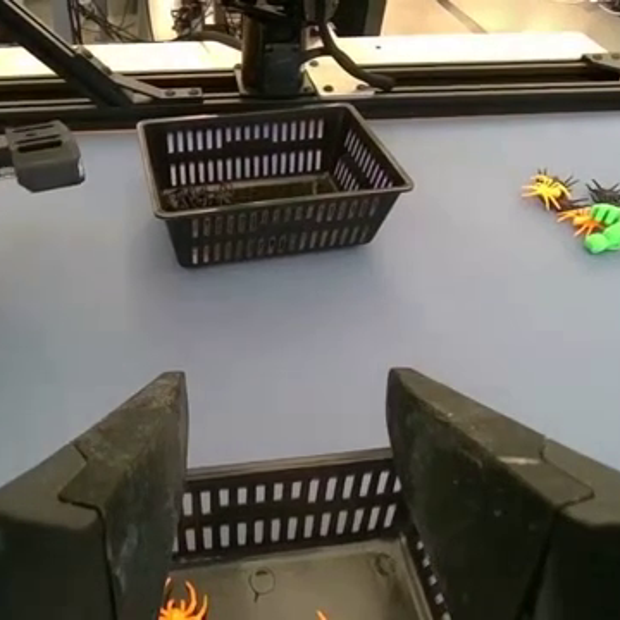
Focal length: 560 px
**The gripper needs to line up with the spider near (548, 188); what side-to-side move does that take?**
Right 22.5 cm

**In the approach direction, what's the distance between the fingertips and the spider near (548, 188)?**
32.6 cm

